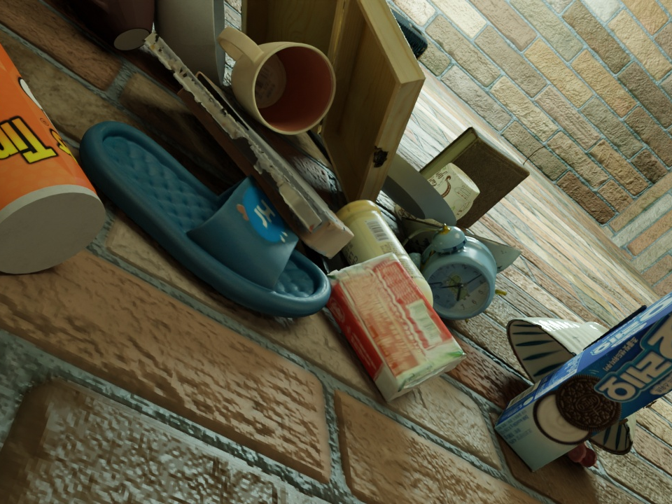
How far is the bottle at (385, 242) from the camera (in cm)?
62.1
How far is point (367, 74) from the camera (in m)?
0.892
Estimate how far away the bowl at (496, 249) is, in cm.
79.6
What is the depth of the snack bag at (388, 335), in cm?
53.5
